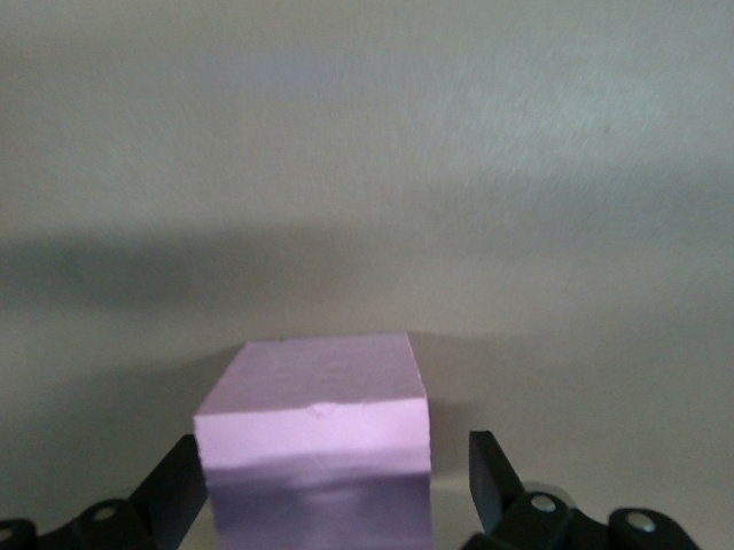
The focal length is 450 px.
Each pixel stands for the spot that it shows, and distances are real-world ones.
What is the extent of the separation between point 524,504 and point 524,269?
92mm

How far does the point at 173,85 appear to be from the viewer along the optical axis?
0.16m

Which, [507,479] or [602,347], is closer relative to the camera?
[507,479]

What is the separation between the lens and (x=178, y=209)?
0.543 ft

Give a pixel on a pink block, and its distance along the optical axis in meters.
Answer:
(317, 391), 0.128 meters

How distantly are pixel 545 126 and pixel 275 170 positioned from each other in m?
0.10

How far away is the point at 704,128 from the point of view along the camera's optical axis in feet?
0.54

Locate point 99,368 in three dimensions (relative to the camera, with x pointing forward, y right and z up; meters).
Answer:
(0.176, -0.108, -0.037)

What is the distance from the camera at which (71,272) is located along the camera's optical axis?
0.554 feet

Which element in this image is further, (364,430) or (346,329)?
(346,329)

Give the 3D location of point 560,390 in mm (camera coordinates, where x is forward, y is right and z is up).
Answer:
(183, 79, -47)

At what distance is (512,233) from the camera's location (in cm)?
17.1

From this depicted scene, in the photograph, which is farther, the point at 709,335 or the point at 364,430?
the point at 709,335

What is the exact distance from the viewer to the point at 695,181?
0.17 m

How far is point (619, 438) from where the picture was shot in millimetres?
188

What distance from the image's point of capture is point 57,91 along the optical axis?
0.16 metres

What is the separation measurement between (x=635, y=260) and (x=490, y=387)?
0.08m

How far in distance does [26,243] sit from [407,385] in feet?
0.50
